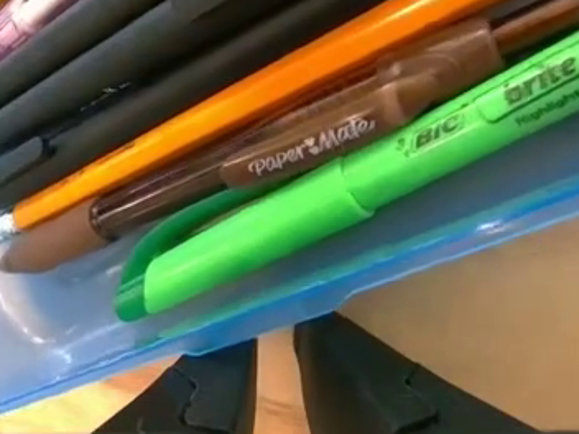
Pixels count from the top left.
How much distance separates the camera from the orange pencil @ [288, 83]?
A. 5.0 centimeters
B. 8.8 centimeters
B. 8.8 centimeters
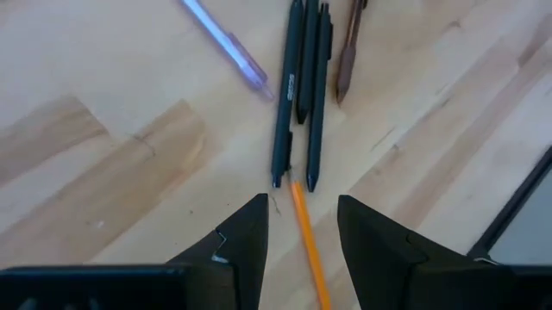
How much distance separates the camera from the spot at [390, 186]?
A. 12.6 centimeters
B. 24.4 centimeters
B. 24.4 centimeters
